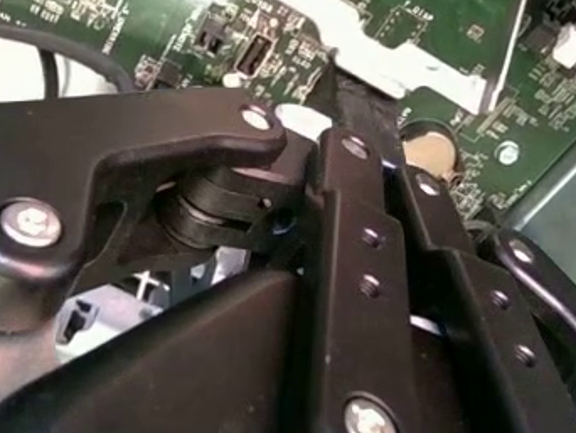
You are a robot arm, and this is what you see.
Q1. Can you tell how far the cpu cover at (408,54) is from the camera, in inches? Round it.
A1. 8 inches

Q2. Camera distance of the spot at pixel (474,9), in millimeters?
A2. 187 millimeters

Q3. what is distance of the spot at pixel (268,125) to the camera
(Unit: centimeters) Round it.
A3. 12 centimeters

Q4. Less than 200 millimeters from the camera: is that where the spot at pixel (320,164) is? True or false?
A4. true

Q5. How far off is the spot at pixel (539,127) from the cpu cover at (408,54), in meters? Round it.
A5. 0.05 meters

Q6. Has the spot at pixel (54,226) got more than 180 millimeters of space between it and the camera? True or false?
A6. false

